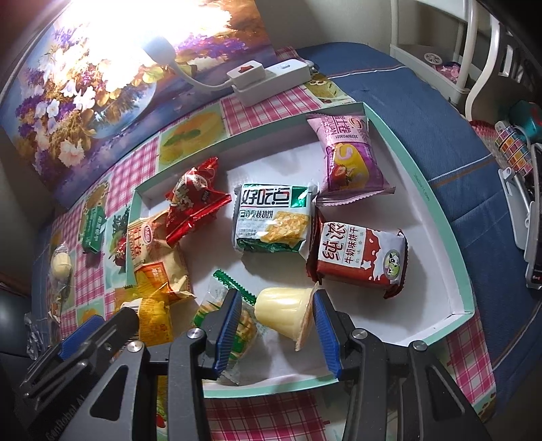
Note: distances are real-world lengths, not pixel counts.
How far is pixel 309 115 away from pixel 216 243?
161 millimetres

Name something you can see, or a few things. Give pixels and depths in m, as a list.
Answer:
- brown-red biscuit pack (358, 257): 0.135 m
- green-white cracker pack (271, 217): 0.158 m
- red bag (189, 199): 0.171 m
- tray (437, 217): 0.134 m
- pale yellow jelly cup (284, 311): 0.121 m
- pink roll pack (348, 159): 0.149 m

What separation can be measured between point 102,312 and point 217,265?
0.690ft

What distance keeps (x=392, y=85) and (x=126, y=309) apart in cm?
41.5

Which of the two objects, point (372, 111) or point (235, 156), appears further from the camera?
point (235, 156)

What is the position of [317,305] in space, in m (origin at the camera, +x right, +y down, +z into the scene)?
(0.023, 0.035, 0.105)

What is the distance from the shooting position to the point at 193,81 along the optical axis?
205 millimetres

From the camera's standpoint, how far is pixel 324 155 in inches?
6.64

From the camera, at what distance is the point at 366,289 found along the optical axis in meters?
0.150

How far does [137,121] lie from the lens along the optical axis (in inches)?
10.61

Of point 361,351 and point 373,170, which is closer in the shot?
point 361,351

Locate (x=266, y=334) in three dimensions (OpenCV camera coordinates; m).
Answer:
(-0.007, 0.078, 0.156)

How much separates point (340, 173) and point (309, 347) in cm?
13.8

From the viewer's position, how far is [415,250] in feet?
0.489

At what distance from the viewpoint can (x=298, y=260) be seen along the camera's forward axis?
17.0 cm

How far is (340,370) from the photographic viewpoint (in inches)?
2.45

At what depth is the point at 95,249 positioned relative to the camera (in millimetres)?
226

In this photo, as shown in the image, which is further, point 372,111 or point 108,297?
point 108,297
